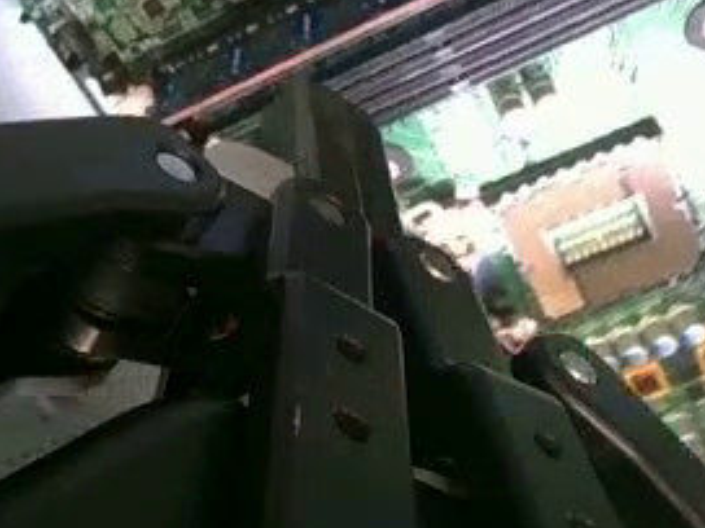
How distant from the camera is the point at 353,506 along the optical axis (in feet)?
0.24

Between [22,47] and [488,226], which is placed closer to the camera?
[22,47]

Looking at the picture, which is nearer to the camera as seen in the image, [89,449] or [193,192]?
[89,449]

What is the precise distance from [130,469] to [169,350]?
3.3 centimetres

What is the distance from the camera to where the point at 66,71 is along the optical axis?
0.22 meters

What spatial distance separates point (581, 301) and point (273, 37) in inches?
4.17

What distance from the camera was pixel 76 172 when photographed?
0.322 feet

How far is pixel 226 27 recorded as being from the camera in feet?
0.66

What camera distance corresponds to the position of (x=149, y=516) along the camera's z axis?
0.244ft

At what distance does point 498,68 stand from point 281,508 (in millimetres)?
154

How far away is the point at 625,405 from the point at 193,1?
125 millimetres

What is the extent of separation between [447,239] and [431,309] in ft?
0.40

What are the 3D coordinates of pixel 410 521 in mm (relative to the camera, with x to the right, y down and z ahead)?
(4, 19, 77)

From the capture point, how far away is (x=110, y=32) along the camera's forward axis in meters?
0.20

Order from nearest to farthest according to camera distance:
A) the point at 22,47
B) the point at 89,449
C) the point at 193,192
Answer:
1. the point at 89,449
2. the point at 193,192
3. the point at 22,47

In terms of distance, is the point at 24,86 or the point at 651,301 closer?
the point at 24,86

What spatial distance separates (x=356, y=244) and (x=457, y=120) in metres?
0.11

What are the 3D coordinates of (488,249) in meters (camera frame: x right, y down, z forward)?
(0.031, -0.004, 0.241)

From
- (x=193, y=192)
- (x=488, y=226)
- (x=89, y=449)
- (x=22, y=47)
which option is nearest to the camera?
(x=89, y=449)

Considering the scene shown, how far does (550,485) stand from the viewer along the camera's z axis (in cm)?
8.8

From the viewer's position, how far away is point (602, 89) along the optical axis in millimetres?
220

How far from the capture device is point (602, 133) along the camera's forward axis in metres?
0.23

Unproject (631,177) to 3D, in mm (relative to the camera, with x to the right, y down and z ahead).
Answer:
(62, -20, 231)
